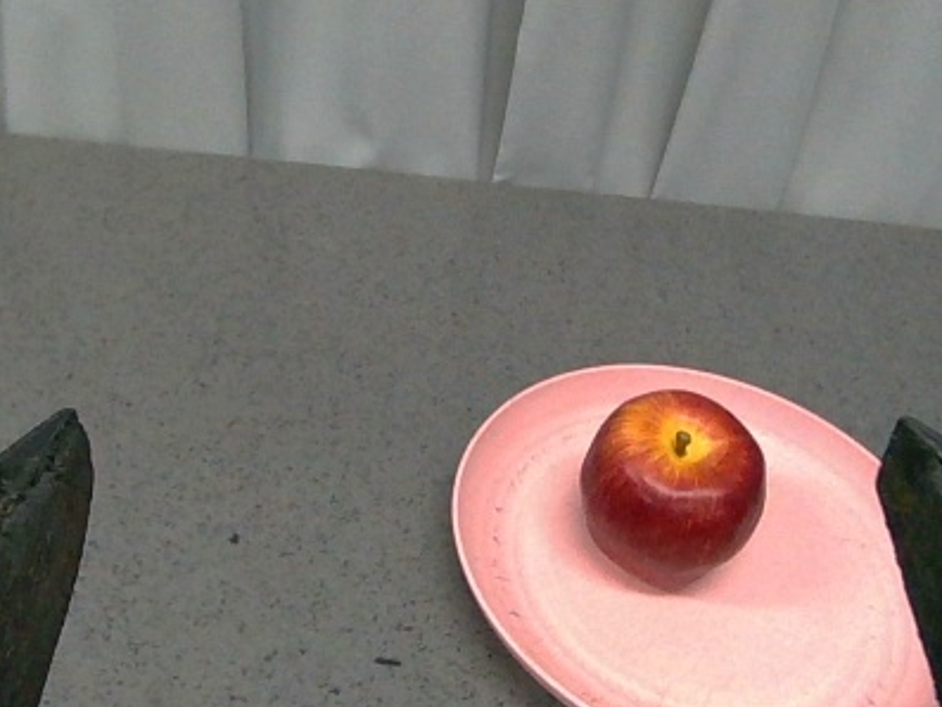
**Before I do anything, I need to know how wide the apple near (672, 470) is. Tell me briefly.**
73 millimetres or so.

